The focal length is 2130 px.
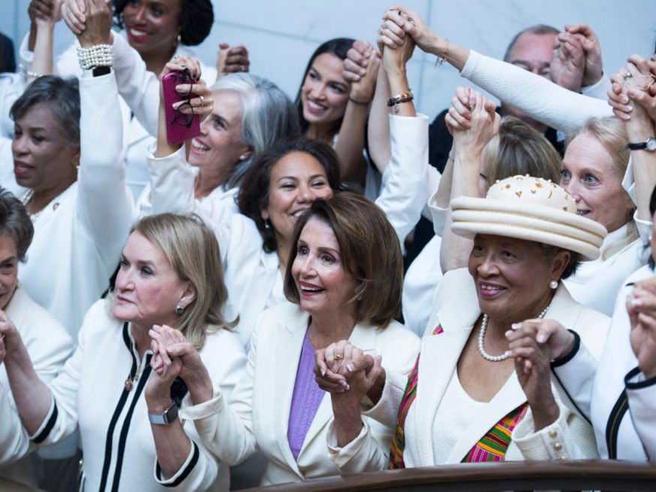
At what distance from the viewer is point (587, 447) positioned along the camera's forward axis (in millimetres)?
5011

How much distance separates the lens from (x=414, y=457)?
17.5 feet

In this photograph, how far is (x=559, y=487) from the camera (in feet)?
14.9

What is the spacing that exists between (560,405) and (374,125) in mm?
3062

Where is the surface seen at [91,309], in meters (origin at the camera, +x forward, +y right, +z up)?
(6.92, -0.77, -0.21)

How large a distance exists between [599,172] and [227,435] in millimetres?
1401

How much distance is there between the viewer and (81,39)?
23.0ft

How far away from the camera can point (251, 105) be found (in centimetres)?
841

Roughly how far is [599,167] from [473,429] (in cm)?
155

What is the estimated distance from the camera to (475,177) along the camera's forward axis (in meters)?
6.12

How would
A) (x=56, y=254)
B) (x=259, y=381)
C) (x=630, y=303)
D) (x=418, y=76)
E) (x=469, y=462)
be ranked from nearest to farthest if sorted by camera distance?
(x=630, y=303) < (x=469, y=462) < (x=259, y=381) < (x=56, y=254) < (x=418, y=76)

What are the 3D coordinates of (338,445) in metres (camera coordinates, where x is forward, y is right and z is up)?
(5.63, 0.03, -0.53)

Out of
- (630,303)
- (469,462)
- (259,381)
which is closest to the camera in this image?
(630,303)

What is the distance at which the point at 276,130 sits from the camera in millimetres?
8493

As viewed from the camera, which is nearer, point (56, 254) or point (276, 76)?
point (56, 254)

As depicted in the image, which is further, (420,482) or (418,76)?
(418,76)

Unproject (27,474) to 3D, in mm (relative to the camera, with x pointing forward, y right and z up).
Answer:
(6834, -963, -731)

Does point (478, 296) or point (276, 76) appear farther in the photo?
point (276, 76)

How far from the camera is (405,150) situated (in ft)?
23.5

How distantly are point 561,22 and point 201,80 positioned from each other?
472cm

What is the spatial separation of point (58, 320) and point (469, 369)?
7.49 ft

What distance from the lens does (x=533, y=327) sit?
4663 millimetres

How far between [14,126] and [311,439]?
2.68 metres
